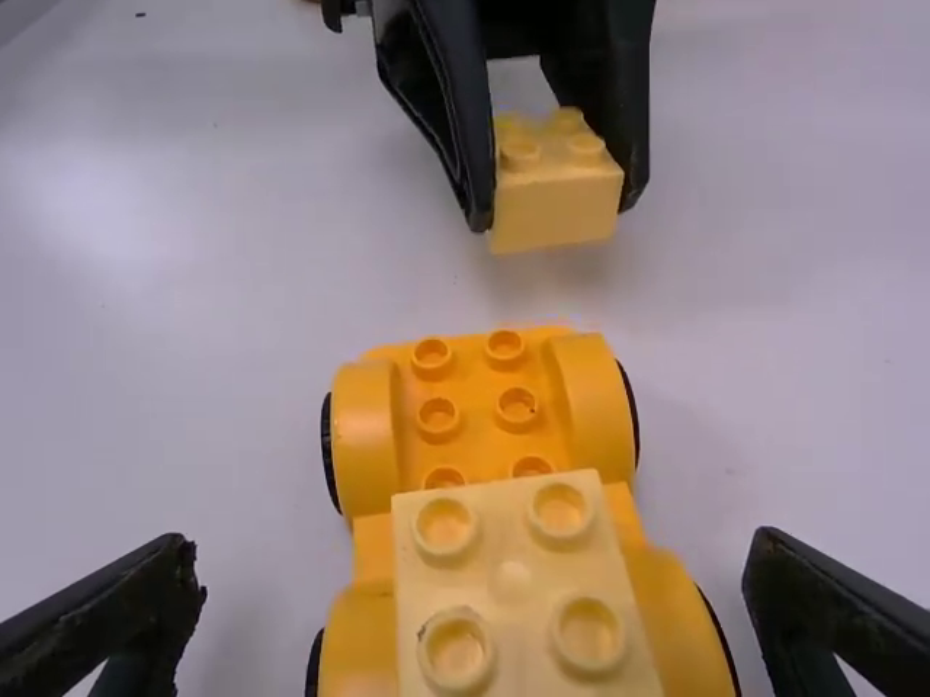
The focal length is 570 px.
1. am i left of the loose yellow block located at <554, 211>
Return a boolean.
True
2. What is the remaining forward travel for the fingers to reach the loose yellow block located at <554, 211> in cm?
About 6.9 cm
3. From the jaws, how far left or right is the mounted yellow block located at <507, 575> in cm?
Right 0.5 cm
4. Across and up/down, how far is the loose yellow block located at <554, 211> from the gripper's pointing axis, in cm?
Right 2.0 cm, then up 4.4 cm
